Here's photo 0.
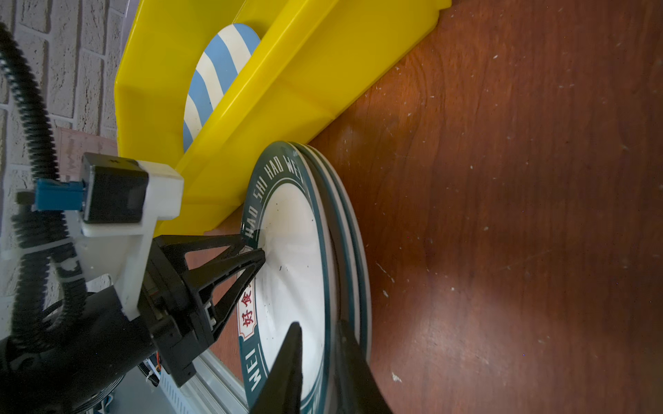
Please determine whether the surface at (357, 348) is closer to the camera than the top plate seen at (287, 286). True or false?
True.
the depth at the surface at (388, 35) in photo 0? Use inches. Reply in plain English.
Estimated at 5.9 in.
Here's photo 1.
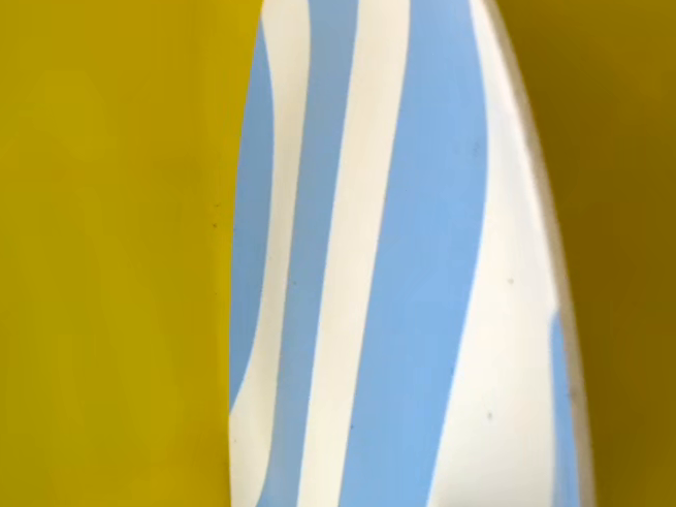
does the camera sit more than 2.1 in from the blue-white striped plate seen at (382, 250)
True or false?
True.
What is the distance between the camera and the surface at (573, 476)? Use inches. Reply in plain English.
Its depth is about 2.6 in.
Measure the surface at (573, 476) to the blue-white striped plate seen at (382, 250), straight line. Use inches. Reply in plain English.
About 2.3 in, straight-line.
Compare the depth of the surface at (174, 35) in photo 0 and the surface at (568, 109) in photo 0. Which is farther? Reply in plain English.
The surface at (174, 35) in photo 0 is further away.
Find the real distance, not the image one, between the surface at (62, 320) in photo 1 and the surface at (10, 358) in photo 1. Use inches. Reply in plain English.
approx 0.6 in
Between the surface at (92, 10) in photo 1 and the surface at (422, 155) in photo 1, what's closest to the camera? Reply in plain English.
The surface at (422, 155) in photo 1.
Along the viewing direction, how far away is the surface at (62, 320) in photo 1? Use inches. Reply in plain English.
It's about 9.2 in away.
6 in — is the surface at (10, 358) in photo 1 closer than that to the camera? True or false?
False.
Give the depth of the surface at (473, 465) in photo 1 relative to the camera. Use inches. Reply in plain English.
It's 3.5 in away.
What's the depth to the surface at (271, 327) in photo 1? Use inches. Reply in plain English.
Somewhere near 7.3 in.
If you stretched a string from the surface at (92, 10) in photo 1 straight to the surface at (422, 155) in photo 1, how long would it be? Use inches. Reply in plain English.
About 6.3 in.
